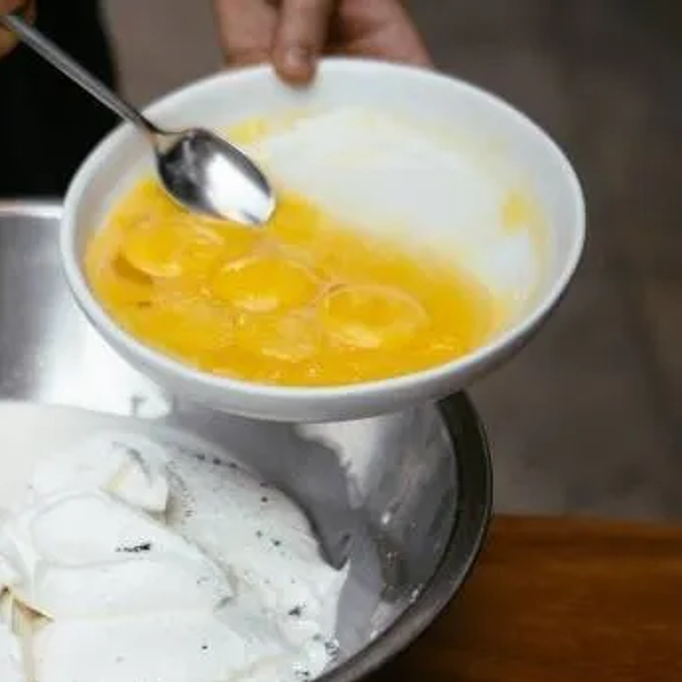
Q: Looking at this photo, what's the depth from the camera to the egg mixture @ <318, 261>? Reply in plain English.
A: Roughly 79.1cm.
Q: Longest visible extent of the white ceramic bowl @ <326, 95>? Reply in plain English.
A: It comes to about 17.6cm.
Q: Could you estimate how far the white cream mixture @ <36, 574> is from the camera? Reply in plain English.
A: Maybe 75.9cm.
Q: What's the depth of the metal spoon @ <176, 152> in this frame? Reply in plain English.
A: That's 81.2cm.
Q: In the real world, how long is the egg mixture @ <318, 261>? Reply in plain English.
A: 14.3cm or so.
